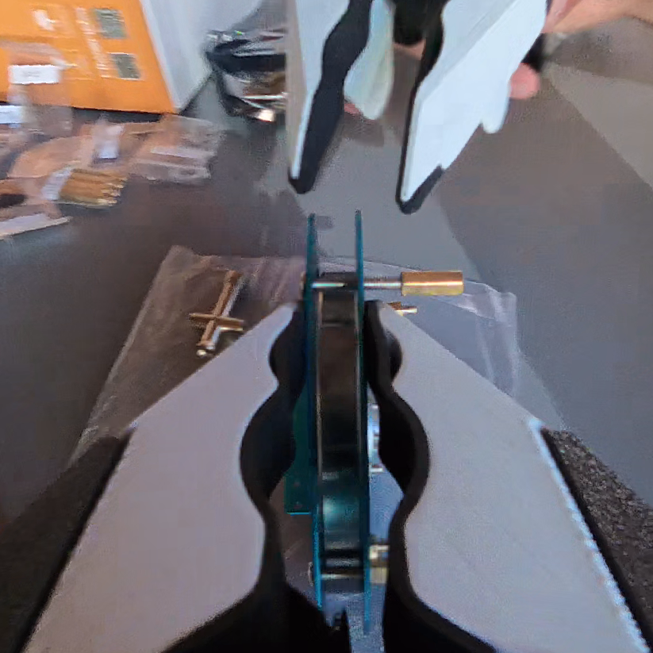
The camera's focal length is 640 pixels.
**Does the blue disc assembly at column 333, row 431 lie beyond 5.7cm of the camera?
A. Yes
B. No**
A

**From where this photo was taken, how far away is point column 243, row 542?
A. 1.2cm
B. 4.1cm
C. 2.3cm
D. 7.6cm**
D

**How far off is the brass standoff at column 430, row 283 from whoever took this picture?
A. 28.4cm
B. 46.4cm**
A

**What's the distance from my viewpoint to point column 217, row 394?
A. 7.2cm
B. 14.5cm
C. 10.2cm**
C

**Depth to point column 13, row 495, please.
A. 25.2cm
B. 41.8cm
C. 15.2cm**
A

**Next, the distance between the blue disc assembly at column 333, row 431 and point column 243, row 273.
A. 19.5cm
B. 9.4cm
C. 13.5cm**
A

